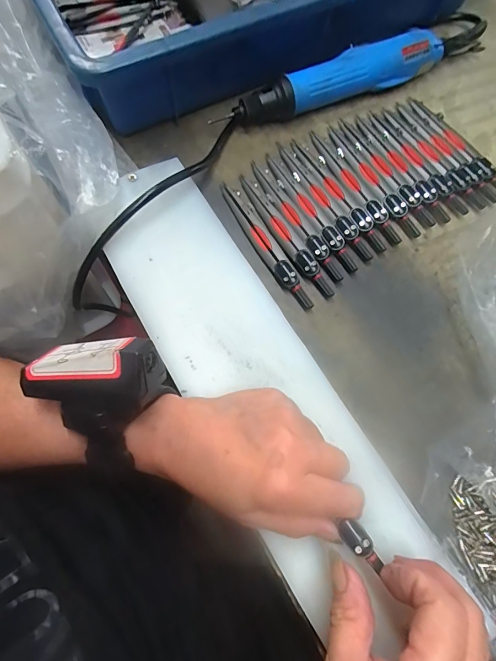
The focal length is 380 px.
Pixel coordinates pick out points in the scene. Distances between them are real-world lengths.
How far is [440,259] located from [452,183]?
68 millimetres

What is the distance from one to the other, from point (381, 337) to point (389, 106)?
9.20 inches

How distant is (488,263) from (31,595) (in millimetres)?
352

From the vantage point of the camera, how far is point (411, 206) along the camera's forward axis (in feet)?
1.05

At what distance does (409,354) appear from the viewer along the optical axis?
29.2 centimetres

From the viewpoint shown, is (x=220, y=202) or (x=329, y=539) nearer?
(x=329, y=539)

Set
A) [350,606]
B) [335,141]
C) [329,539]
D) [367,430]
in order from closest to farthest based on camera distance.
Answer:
[350,606], [329,539], [367,430], [335,141]

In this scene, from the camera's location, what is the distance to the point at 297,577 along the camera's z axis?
23.9 cm

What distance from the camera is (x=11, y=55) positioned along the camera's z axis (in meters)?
0.33

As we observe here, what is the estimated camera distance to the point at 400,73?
35.6 centimetres

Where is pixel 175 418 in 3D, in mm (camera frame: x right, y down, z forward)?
(-43, 52, 226)

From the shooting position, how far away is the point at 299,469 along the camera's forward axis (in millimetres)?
199

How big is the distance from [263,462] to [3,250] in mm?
238

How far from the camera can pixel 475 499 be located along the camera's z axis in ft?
0.83

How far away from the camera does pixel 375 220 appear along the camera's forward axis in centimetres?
31.4

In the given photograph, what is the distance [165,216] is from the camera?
305 mm

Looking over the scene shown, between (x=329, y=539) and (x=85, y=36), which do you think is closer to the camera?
(x=329, y=539)

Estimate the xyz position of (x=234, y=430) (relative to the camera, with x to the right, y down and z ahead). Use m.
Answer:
(-0.008, 0.056, 0.215)

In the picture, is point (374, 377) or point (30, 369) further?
point (374, 377)

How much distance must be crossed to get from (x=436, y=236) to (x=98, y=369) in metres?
0.29

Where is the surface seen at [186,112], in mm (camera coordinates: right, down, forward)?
(-57, -199, 347)

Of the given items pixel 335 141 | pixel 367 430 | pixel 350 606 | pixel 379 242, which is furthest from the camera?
pixel 335 141

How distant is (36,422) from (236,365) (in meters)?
0.13
